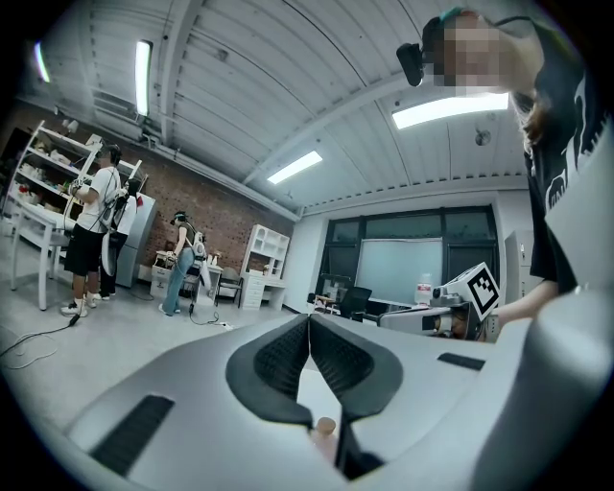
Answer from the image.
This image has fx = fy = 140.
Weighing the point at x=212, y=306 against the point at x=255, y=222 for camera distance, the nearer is the point at x=212, y=306.
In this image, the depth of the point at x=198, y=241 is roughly 177 centimetres.
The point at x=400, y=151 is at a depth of 175 centimetres.
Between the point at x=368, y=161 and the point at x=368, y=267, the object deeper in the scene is the point at x=368, y=267.
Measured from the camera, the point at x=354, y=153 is 205 centimetres away.
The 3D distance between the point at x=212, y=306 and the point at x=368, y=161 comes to 386 centimetres.
